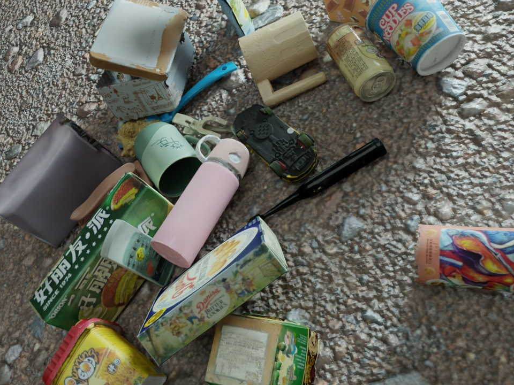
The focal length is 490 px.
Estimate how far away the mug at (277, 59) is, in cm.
77.6
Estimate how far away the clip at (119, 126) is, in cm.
90.7
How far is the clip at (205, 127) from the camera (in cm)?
81.8
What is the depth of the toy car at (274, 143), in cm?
73.3
